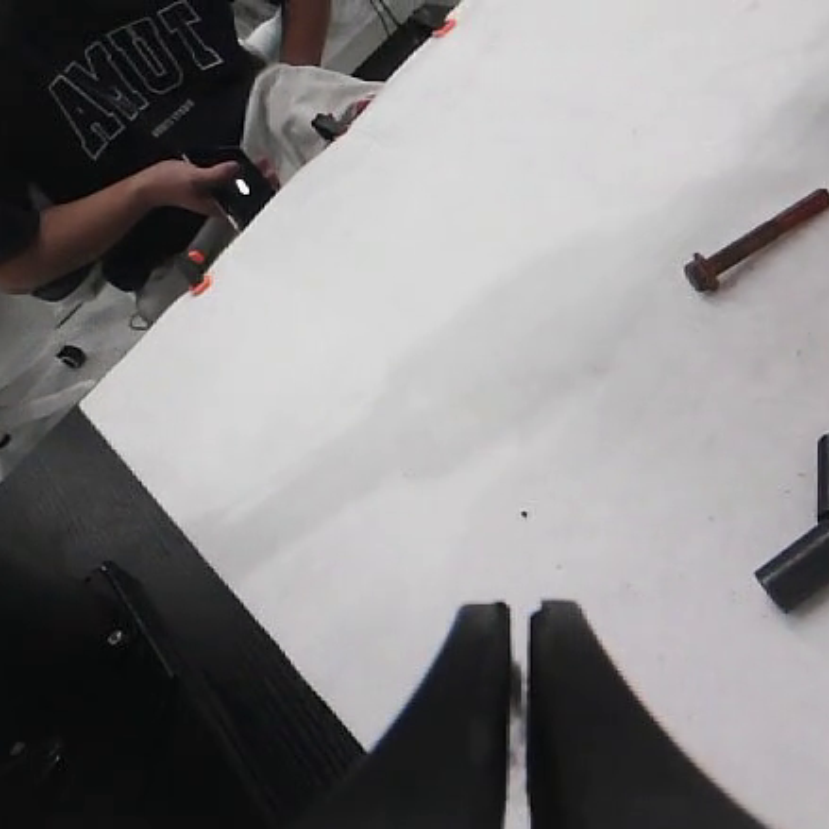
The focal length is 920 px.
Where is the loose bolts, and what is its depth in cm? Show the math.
Pixel: (761, 238)
Opposite edges: (689, 283), (822, 188)
Size in pixels = sqrt((822 - 689)**2 + (283 - 188)**2) = 163 px
Physical size ~ 7.3 cm
Depth = focal length * physical size / size in pixels = 920 * 7.3 / 163 = 41.2 cm
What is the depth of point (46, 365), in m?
2.705
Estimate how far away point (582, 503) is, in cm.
40.4
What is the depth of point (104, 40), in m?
1.073
